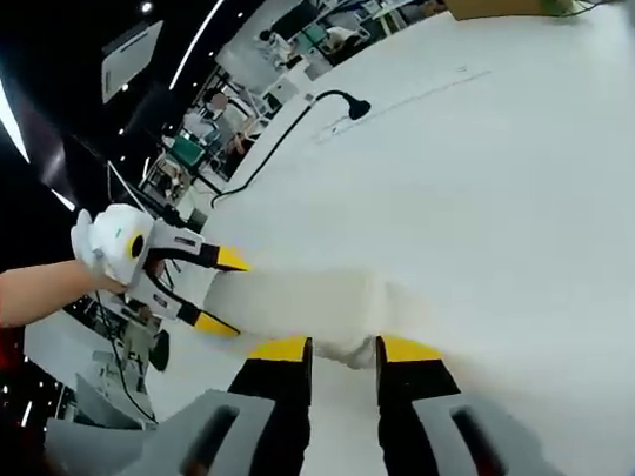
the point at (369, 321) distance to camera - 13.1 centimetres
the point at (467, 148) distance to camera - 17.2 centimetres
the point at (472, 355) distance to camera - 10.1 centimetres
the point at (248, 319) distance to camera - 20.2 centimetres
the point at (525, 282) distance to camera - 9.7 centimetres
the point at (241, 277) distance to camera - 24.6 centimetres
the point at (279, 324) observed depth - 17.4 centimetres
